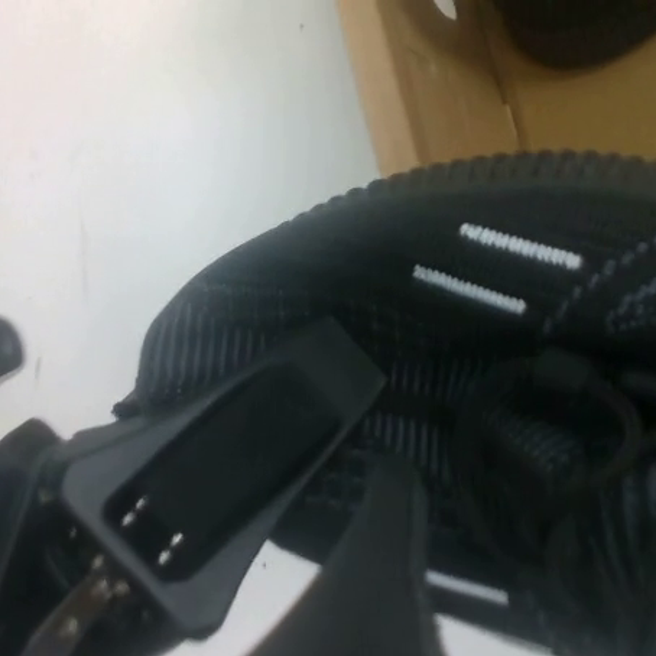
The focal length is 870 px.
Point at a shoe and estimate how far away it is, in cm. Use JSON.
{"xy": [591, 325], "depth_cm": 15.3}
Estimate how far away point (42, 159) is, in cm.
69.2
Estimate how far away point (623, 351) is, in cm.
15.2
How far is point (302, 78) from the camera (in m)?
0.53
